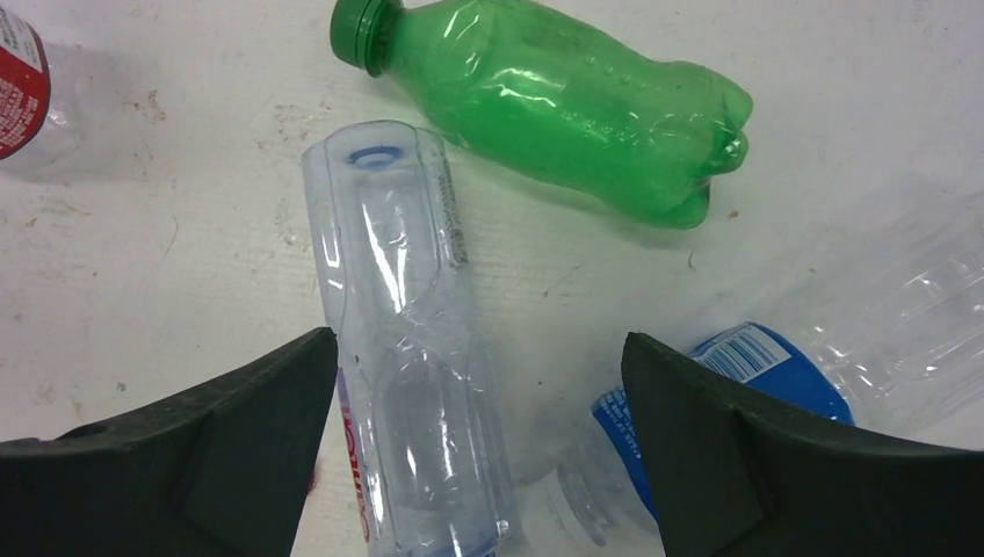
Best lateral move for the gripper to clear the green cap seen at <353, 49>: right.
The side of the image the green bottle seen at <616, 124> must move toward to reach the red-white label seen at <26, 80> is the left.
